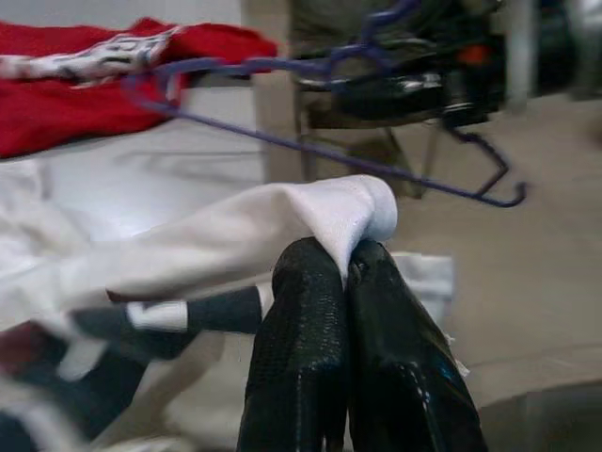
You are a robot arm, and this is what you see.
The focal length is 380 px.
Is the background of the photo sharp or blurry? Blurry
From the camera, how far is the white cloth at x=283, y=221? ~10.3 centimetres.
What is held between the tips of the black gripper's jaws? A piece of white fabric
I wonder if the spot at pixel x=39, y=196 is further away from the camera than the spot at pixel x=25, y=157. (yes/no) No.
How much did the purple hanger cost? Can't tell from the photo
